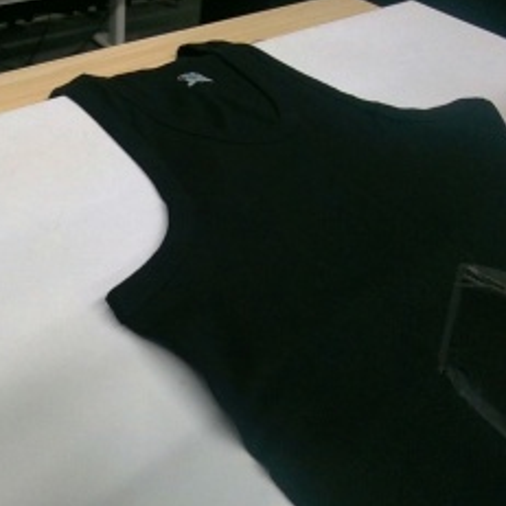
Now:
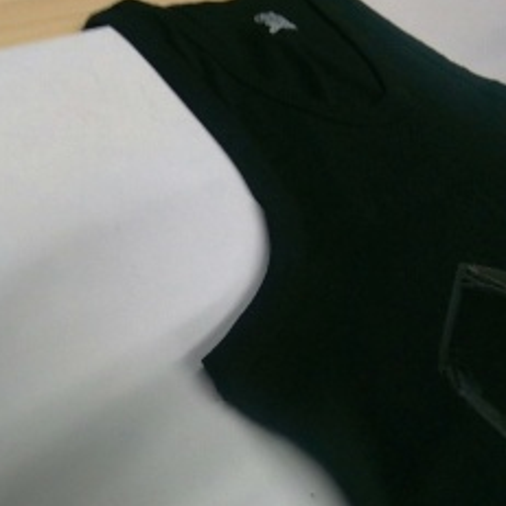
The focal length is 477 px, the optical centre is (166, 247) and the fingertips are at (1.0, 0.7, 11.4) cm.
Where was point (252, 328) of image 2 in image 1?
[146, 277]
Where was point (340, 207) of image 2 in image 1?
[227, 199]
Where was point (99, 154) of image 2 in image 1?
[48, 179]
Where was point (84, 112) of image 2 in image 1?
[40, 154]
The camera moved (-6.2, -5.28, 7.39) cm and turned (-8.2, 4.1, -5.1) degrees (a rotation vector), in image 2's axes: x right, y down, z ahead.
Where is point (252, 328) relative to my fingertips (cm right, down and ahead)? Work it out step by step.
In image 1: (146, 277)
Lens distortion: small
Without the rotation = (146, 277) rotated by (8.2, -4.1, 5.1) degrees = (112, 205)
Disparity in x = 112 - 252 = -140 px
Pixels from centre = 112 - 166 = -54 px
Depth = (focal length * move right - pixels from centre * move ahead) / disparity = (477 * (-6.2) - (-54) * 7.39) / (-140) = (-2957.4 - (-399.06)) / (-140) = -2558.34 / (-140) = 18.3 cm
Right of the camera = (x - centre x) * depth / focal length = (252 - 166) * 18.3 / 477 = 3.3 cm
Down from the camera = (y - centre y) * depth / focal length = (328 - 247) * 18.3 / 477 = 3.1 cm
From the fingertips = (right, down, depth) - fingertips = (3.3, 3.1, 18.3) - (1.0, 0.7, 11.4) = (2.3, 2.4, 6.9) cm
Is that point where the fingertips would close? no
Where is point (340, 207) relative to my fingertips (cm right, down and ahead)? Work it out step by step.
In image 1: (227, 199)
Lens distortion: small
Without the rotation = (227, 199) rotated by (8.2, -4.1, 5.1) degrees = (201, 133)
Disparity in x = 201 - 340 = -139 px
Pixels from centre = 201 - 166 = 35 px
Depth = (focal length * move right - pixels from centre * move ahead) / disparity = (477 * (-6.2) - 35 * 7.39) / (-139) = (-2957.4 - 258.65) / (-139) = -3216.05 / (-139) = 23.1 cm
Right of the camera = (x - centre x) * depth / focal length = (340 - 166) * 23.1 / 477 = 8.4 cm
Down from the camera = (y - centre y) * depth / focal length = (207 - 247) * 23.1 / 477 = -1.9 cm
From the fingertips = (right, down, depth) - fingertips = (8.4, -1.9, 23.1) - (1.0, 0.7, 11.4) = (7.4, -2.6, 11.7) cm
Is that point where the fingertips would close? no
